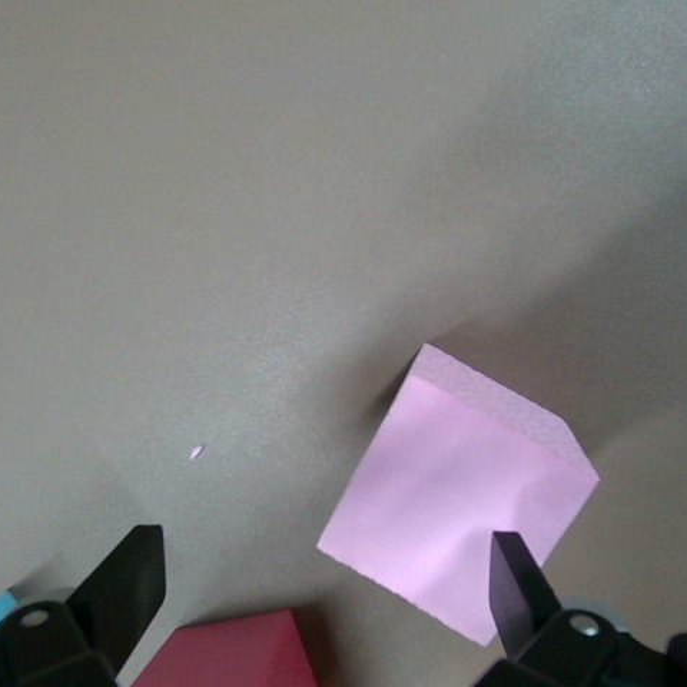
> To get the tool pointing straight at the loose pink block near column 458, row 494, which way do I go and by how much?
Right: 3.8 cm; up: 2.2 cm.
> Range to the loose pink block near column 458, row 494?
Around 15.7 cm.
